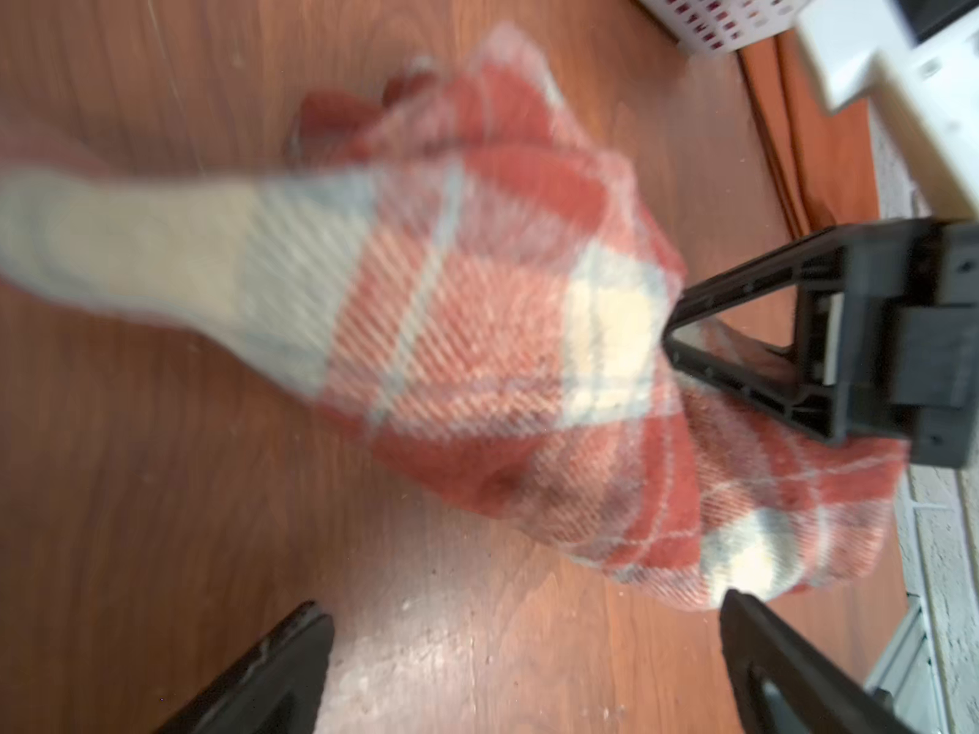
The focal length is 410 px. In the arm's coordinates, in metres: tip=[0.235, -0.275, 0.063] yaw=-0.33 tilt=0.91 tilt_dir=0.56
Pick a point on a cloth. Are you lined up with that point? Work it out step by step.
Cloth: at (443, 281)
Spot straight below the gripper: (434, 567)
Error right in the picture ≈ -0.037 m, ignoring height (the point only appears right of the landing spot because of the viewpoint)
Error up in the picture ≈ 0.057 m
Picture right, in the arm's axes = (cos(yaw), sin(yaw)) = (cos(-0.33), sin(-0.33)) = (0.946, -0.324)
Picture up, in the arm's axes = (-sin(yaw), cos(yaw)) = (0.324, 0.946)
Move = error right · picture right + error up · picture up = -0.037 · (0.946, -0.324) + 0.057 · (0.324, 0.946) = (-0.017, 0.066) m
New position = tip + move = (0.235, -0.275) + (-0.017, 0.066) = (0.218, -0.209) m
Length of the move = √((-0.017)² + 0.066²) = 0.068 m
Lined up (within 0.02 m)? 0.068 ≥ 0.02, so no
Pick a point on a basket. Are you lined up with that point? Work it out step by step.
Basket: at (713, 26)
Spot straight below the gripper: (434, 567)
Error right in the picture ≈ 0.151 m
Error up in the picture ≈ 0.274 m
Picture right, in the arm's axes = (cos(yaw), sin(yaw)) = (cos(-0.33), sin(-0.33)) = (0.946, -0.324)
Picture up, in the arm's axes = (-sin(yaw), cos(yaw)) = (0.324, 0.946)
Move = error right · picture right + error up · picture up = 0.151 · (0.946, -0.324) + 0.274 · (0.324, 0.946) = (0.232, 0.210) m
New position = tip + move = (0.235, -0.275) + (0.232, 0.210) = (0.467, -0.065) m
Length of the move = √(0.232² + 0.210²) = 0.313 m
Lined up (within 0.02 m)? 0.313 ≥ 0.02, so no
